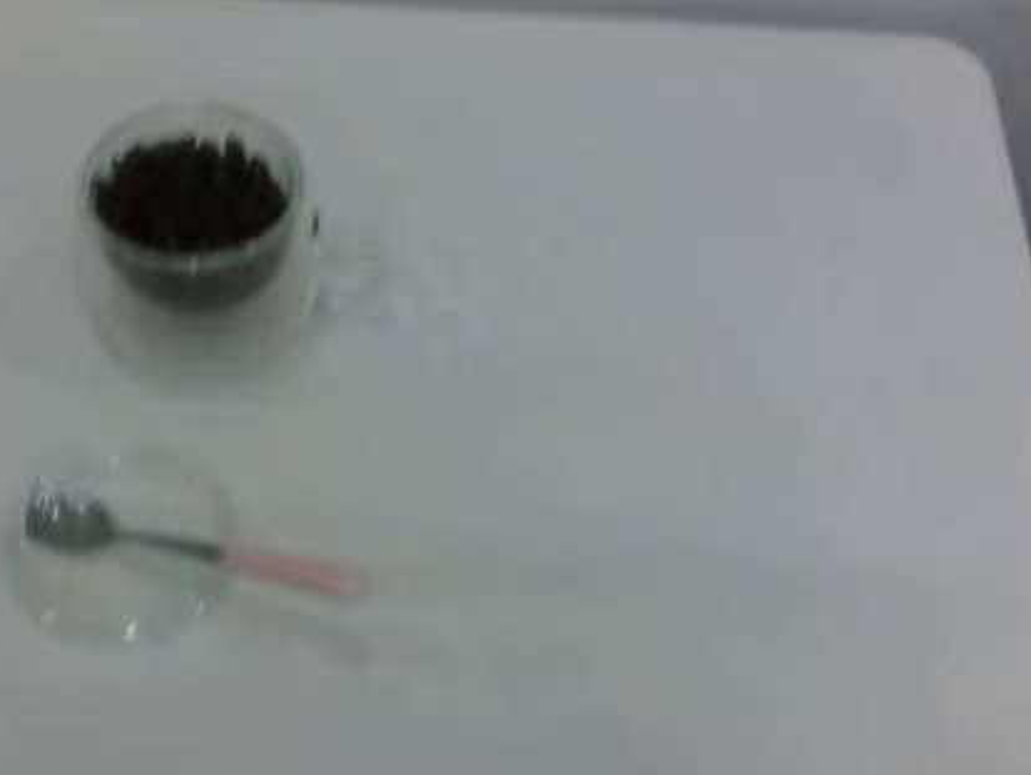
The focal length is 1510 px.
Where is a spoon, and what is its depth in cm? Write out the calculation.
Position in the image: (70, 522)
Edges: (25, 506), (348, 600)
Span in pixels = sqrt((348 - 25)**2 + (600 - 506)**2) = 336 px
Real span ~ 12.7 cm
Distance = focal length * real span / span in pixels = 1510 * 12.7 / 336 = 57.1 cm
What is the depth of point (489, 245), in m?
0.65
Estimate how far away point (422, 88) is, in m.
0.70
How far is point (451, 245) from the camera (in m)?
0.65
